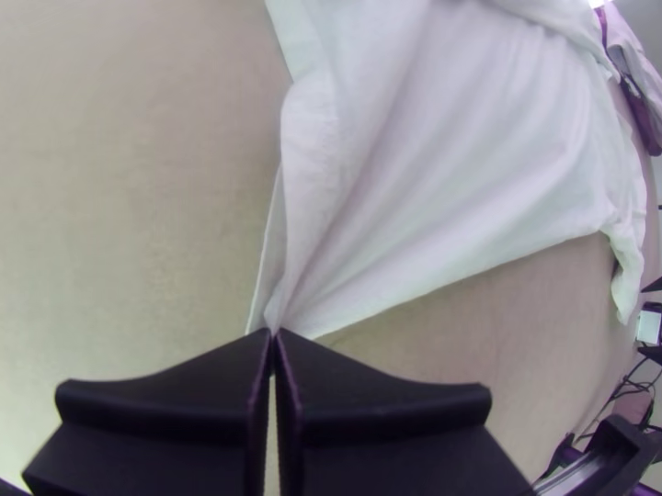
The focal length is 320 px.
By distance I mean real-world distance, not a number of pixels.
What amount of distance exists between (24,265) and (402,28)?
0.246m

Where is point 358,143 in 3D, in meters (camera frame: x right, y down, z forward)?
(0.014, -0.049, 0.144)

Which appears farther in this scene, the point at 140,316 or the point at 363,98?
the point at 363,98

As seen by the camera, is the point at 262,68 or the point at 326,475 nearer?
the point at 326,475

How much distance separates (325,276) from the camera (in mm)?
138

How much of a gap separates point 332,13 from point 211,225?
0.452 feet

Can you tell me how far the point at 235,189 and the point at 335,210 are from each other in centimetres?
4.4

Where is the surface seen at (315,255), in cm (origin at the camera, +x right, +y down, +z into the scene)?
(-0.6, 0.3, 13.6)

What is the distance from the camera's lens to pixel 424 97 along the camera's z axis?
0.538ft

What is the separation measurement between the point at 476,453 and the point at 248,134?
0.138 meters

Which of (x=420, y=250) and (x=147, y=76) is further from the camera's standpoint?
(x=420, y=250)

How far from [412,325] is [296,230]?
81 mm

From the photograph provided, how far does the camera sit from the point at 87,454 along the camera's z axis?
1.05 inches

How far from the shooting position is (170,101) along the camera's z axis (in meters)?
0.119

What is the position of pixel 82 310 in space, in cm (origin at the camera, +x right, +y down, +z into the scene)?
(-10.9, 2.8, 10.7)

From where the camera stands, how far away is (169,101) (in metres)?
0.119

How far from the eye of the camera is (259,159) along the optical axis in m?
0.134

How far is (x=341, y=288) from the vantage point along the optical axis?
0.463ft

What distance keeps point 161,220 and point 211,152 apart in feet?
0.121

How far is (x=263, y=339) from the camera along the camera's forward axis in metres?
0.091

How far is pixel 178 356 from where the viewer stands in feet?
0.402
